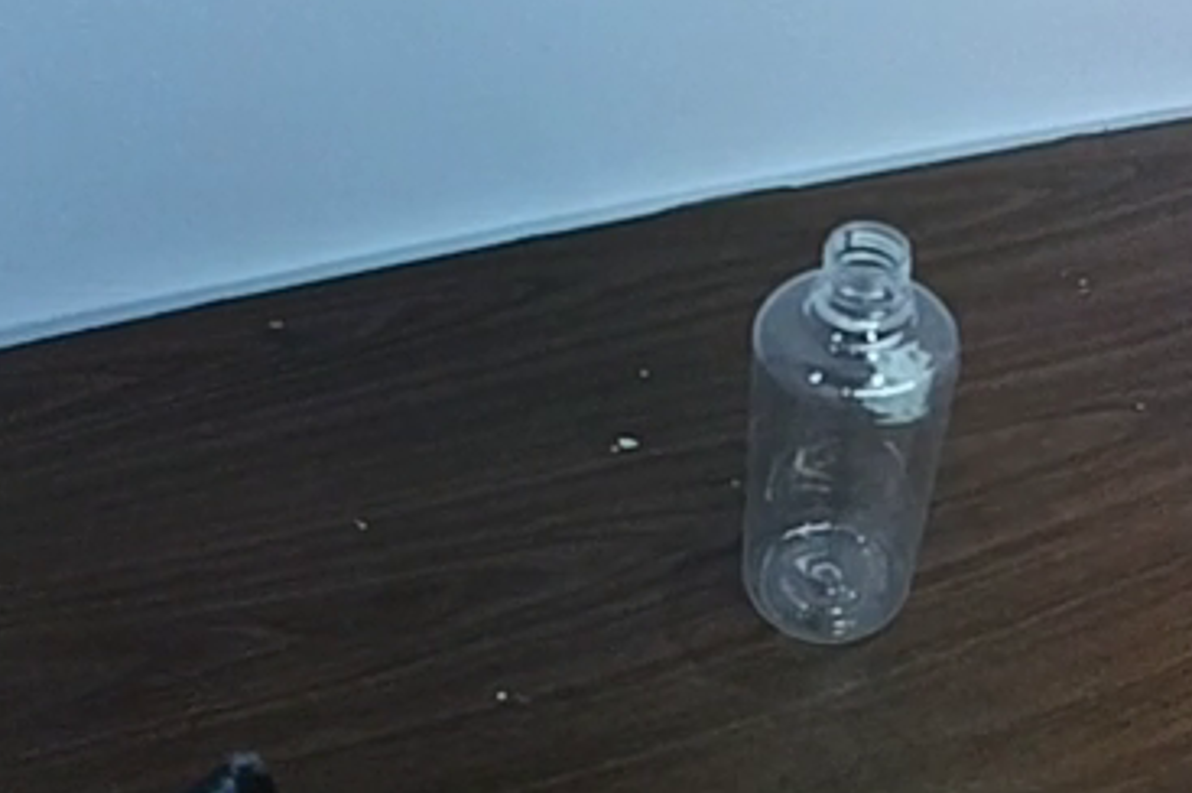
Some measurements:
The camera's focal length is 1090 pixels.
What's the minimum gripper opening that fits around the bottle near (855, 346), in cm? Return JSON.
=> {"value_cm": 6.3}
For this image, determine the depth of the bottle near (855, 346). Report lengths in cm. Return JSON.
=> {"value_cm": 33.7}
